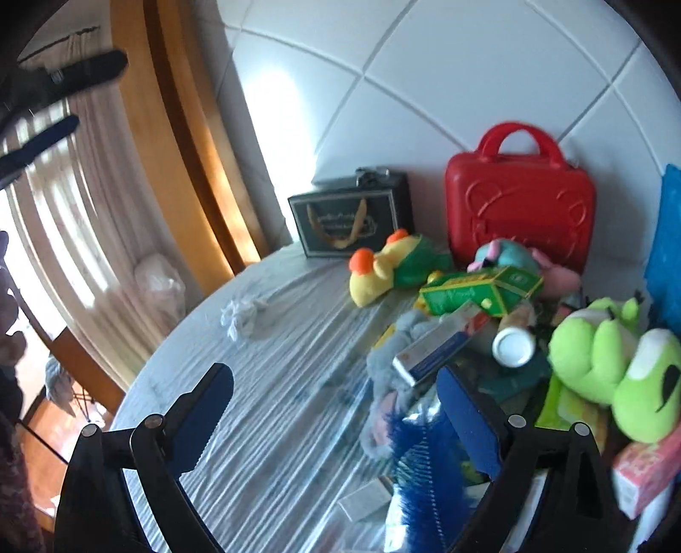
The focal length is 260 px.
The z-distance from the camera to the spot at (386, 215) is 20.7in.
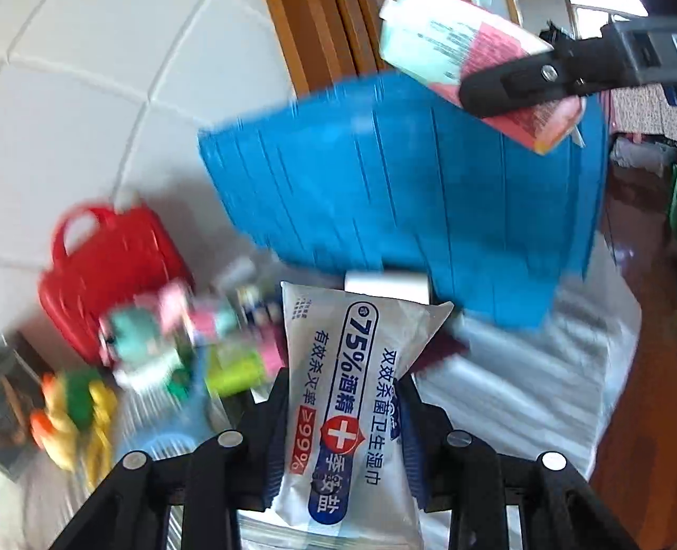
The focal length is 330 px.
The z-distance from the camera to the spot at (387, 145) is 11.1in.
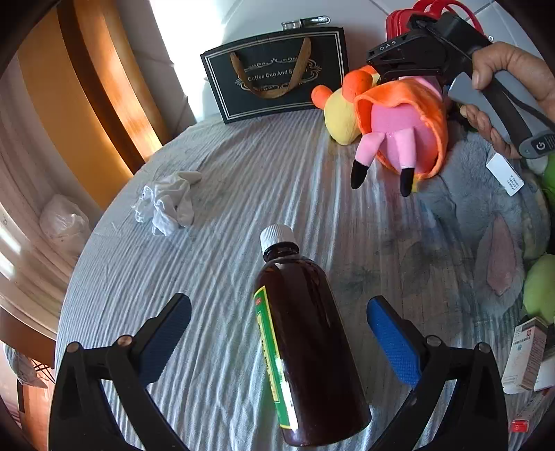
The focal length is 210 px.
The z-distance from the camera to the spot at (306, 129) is 12.6in.
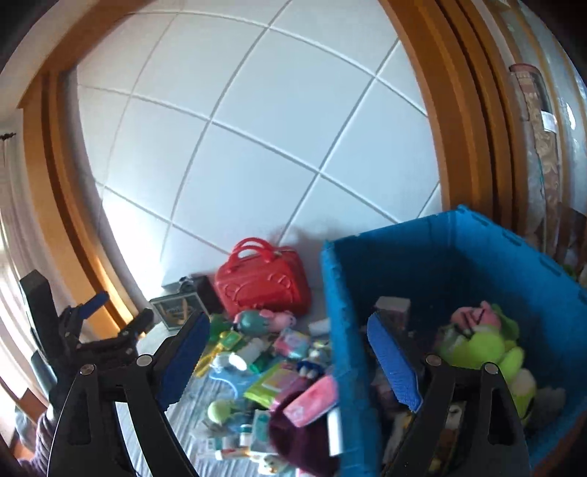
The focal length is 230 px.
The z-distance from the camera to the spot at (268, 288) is 27.5in.
